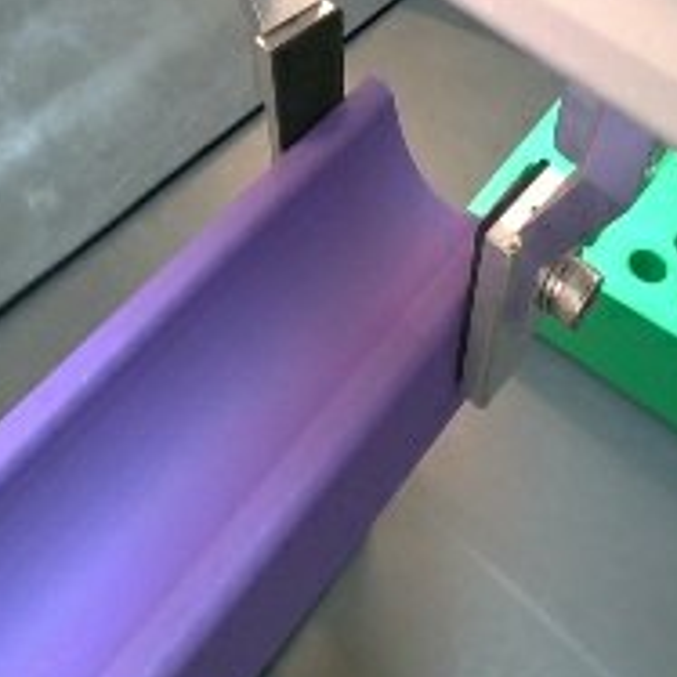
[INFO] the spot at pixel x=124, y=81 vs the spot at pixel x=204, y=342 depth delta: 13.3 in
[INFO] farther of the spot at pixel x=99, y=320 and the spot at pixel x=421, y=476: the spot at pixel x=99, y=320
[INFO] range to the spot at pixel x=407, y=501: 12.2 in
